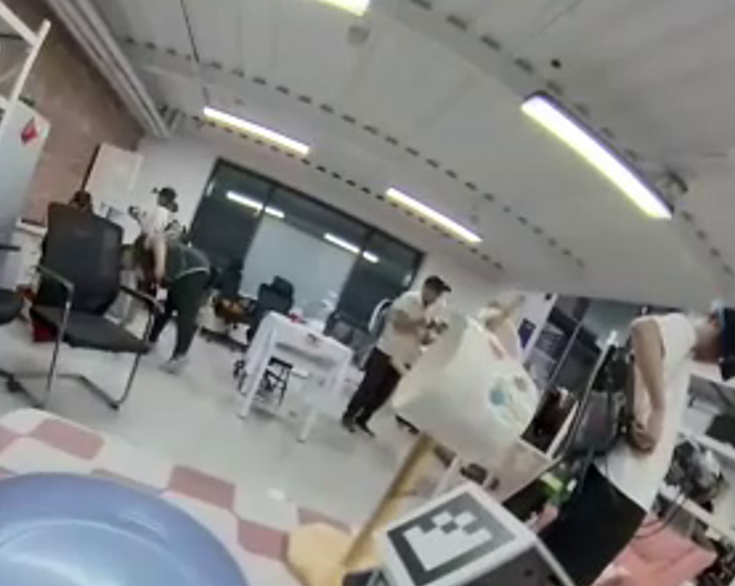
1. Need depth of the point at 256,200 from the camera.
5.02 meters
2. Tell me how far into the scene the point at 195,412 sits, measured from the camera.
2.33 meters
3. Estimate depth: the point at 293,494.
1.88 meters
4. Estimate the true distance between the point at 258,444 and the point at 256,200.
3.50 meters
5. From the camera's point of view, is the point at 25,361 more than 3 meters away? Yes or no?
No
